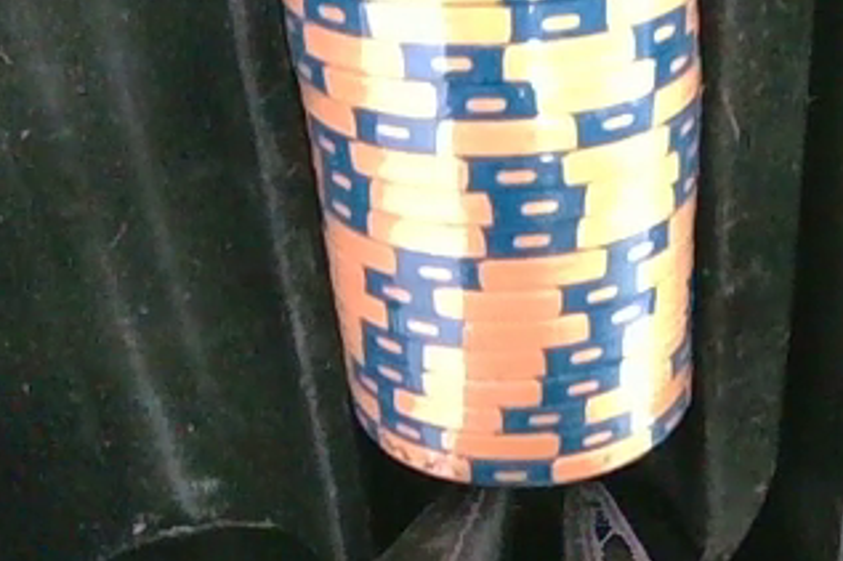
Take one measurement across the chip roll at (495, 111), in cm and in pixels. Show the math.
True size ~ 3.7 cm
Opposite edges: (304, 111), (700, 111)
Apparent size = 700 - 304 = 396 px
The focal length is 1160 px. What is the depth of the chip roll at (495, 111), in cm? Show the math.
Depth = focal length * true size / apparent size = 1160 * 3.7 / 396 = 10.8 cm
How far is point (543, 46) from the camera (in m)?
0.096
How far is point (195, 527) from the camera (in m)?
0.156
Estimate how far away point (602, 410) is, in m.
0.119
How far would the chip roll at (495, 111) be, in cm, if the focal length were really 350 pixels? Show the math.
Depth = focal length * true size / apparent size = 350 * 3.7 / 396 = 3.3 cm
